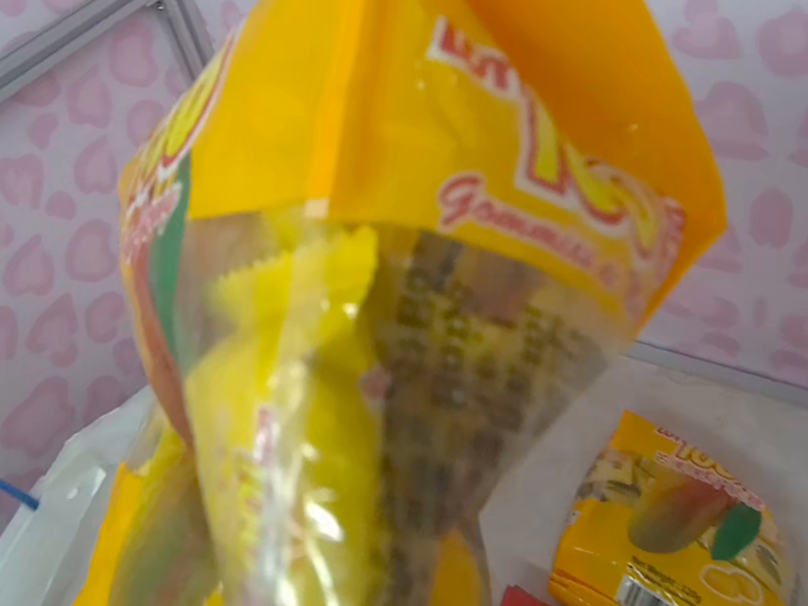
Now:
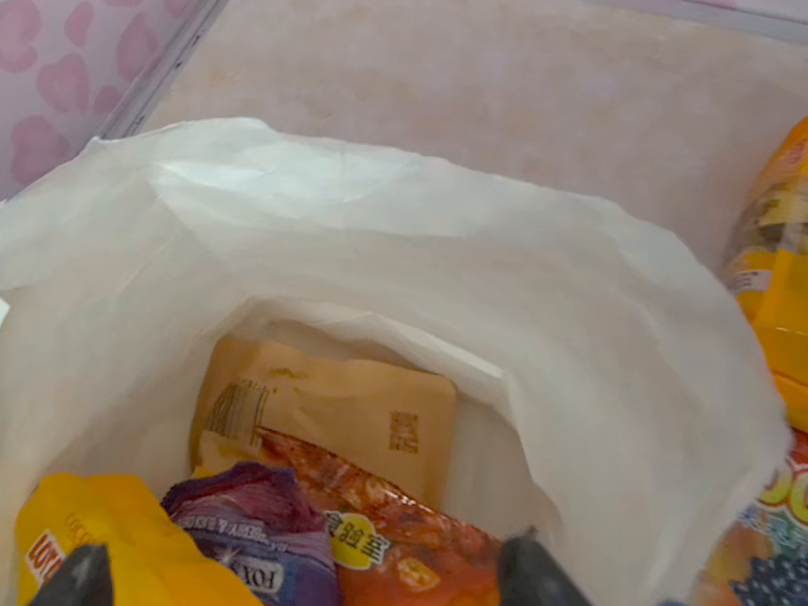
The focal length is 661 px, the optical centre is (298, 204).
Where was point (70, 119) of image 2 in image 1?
[128, 380]
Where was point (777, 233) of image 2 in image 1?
[592, 487]
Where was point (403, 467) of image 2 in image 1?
out of view
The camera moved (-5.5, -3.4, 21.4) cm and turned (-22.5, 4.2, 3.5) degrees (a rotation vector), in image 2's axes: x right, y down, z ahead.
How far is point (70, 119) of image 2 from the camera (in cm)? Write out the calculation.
In image 1: (128, 380)
Lens distortion: small, but non-square pixels can throw off triangulation
Estimated depth: about 63.9 cm
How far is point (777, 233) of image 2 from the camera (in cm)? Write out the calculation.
In image 1: (592, 487)
Lens distortion: small, but non-square pixels can throw off triangulation
Estimated depth: about 33.2 cm
